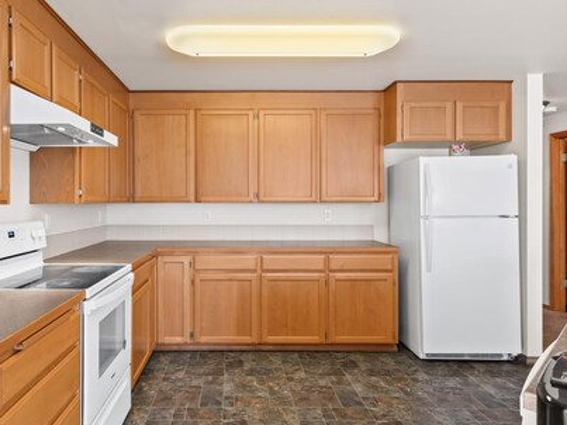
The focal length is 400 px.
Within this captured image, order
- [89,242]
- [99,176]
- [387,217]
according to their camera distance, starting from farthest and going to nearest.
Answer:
[387,217] > [89,242] > [99,176]

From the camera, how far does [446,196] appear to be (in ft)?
11.0

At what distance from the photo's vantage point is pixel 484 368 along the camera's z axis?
336cm

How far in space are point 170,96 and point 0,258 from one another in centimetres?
214

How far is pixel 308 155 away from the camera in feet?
12.0

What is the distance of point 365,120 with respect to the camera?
3.71 meters

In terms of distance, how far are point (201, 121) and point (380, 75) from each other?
1547 millimetres

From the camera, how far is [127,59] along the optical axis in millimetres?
2662

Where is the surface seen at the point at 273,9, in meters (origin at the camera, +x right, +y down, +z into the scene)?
(-0.06, -1.06, 2.04)

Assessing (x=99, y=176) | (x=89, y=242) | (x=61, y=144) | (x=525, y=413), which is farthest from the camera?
(x=89, y=242)

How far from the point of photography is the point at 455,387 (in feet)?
9.82

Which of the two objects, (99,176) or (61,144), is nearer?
(61,144)

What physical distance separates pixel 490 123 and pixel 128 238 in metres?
3.36

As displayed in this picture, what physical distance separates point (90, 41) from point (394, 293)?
299 centimetres

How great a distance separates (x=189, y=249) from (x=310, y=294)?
109 cm

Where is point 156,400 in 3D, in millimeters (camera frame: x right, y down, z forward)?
(-831, 1216, 2526)

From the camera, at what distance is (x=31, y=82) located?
171cm

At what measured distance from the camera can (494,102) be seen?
3532 millimetres

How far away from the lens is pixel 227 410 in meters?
2.46

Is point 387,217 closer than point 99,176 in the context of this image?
No

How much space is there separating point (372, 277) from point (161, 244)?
6.07 ft

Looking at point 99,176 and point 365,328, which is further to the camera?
point 365,328

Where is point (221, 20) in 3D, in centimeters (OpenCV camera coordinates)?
(-35, -106, 213)
